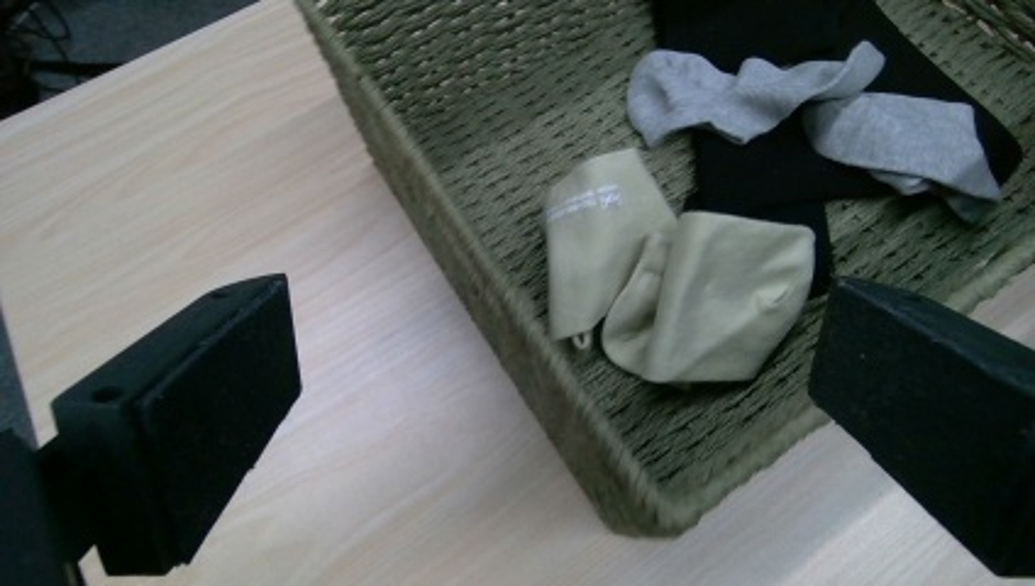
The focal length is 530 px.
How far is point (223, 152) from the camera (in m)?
0.345
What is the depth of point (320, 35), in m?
0.221
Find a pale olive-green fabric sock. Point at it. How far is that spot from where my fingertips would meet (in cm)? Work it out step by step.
Where the fingertips would meet: pixel (564, 302), depth ≈ 11.2 cm
Pale olive-green fabric sock: pixel (706, 311), depth ≈ 24.7 cm
Forward = object depth − fingertip depth = 24.7 − 11.2 = 13.5 cm
Right of the fingertips ≈ 7.8 cm
Down from the fingertips ≈ 0.6 cm
Straight-line distance = √(forward² + right² + down²) = √(13.5² + 7.8² + 0.6²) = 15.6 cm
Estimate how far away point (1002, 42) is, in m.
0.337
